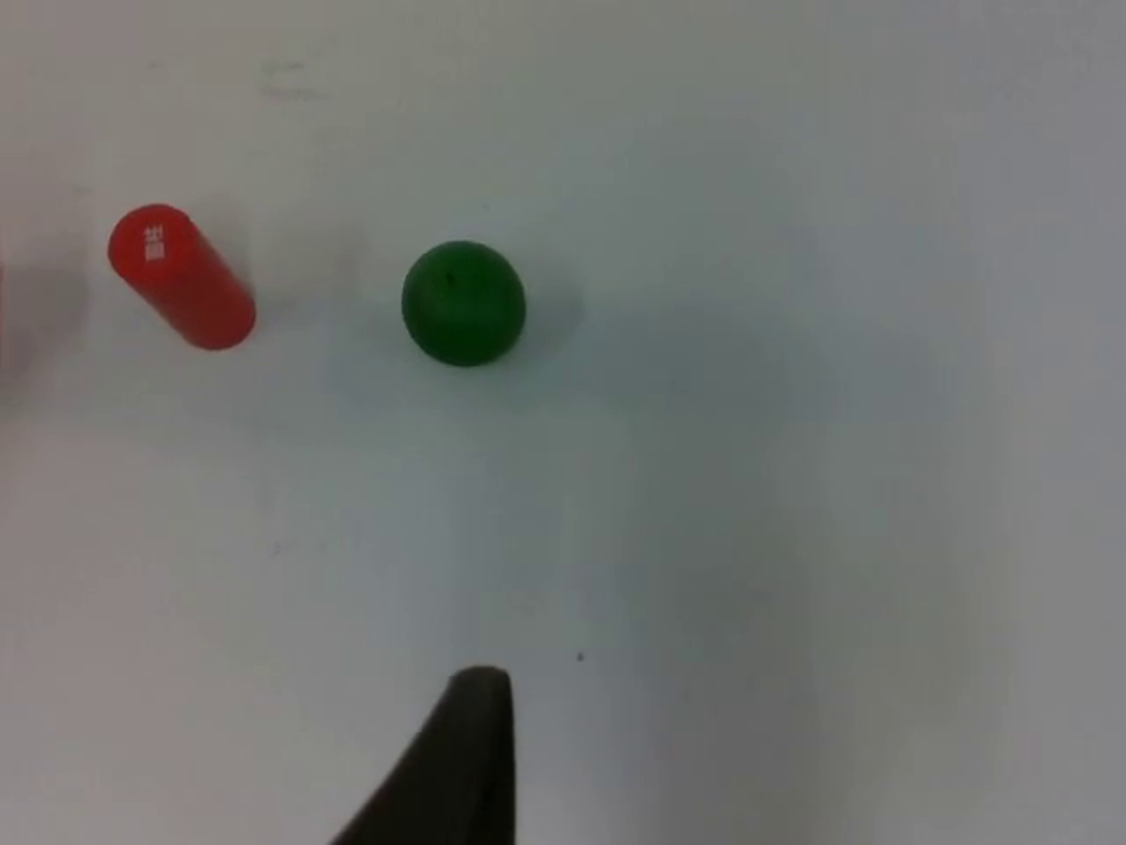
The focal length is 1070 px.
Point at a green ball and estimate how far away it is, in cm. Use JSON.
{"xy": [463, 291], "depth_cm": 36.4}
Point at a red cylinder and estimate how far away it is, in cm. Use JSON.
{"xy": [162, 256], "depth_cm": 34.7}
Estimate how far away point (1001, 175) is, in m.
0.42
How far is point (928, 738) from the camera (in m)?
0.35
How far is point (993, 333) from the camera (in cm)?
40.0
